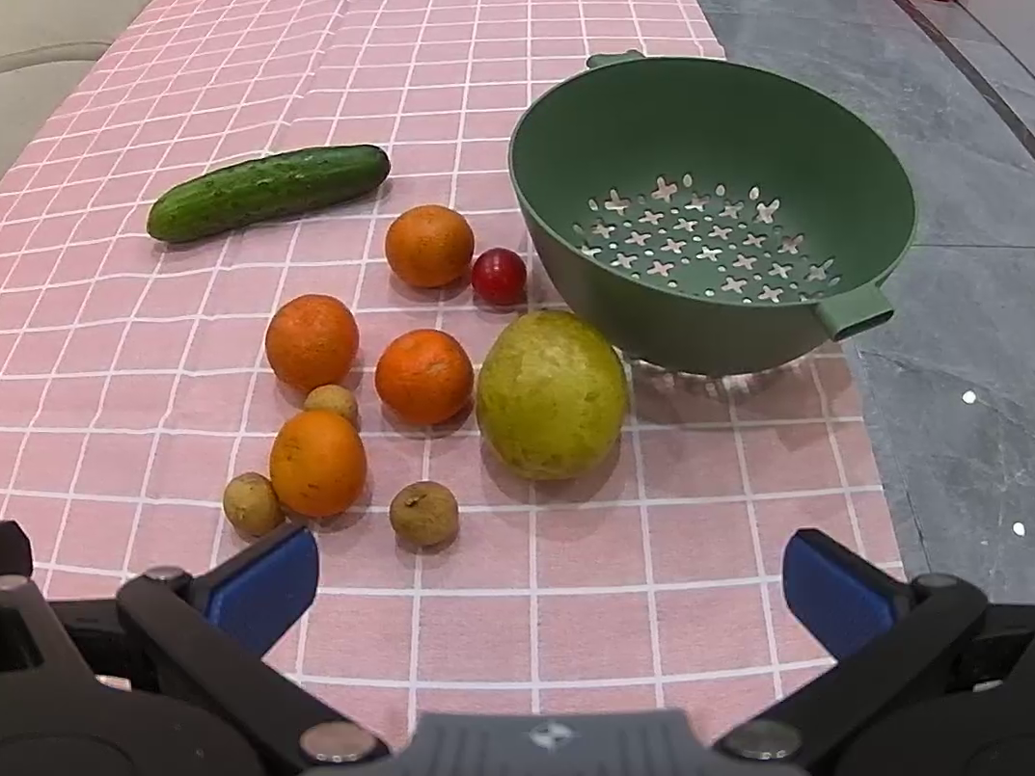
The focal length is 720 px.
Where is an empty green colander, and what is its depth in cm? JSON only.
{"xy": [555, 176], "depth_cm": 38.2}
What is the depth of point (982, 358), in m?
0.873
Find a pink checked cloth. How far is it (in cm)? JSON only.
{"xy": [420, 3], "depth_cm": 62.5}
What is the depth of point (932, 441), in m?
0.797
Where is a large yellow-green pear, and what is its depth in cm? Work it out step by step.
Location: (552, 395)
Endpoints: (552, 310), (552, 481)
Span in pixels = 481 - 310 = 171 px
True span ~ 6.9 cm
Distance = focal length * true span / span in pixels = 720 * 6.9 / 171 = 29.1 cm
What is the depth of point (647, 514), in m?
0.304
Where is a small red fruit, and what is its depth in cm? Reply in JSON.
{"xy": [499, 275], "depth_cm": 36.5}
